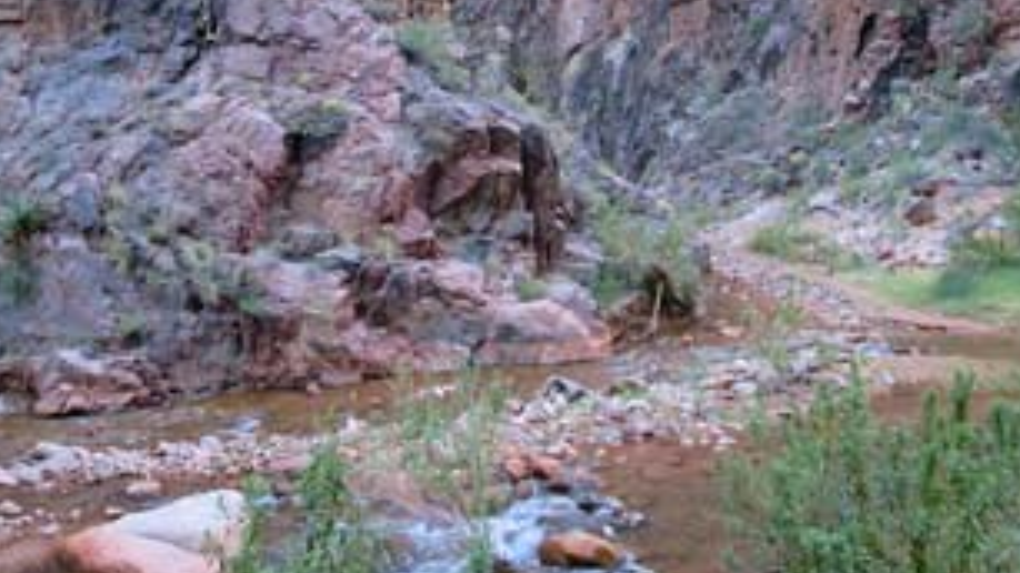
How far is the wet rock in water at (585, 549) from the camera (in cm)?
651.0
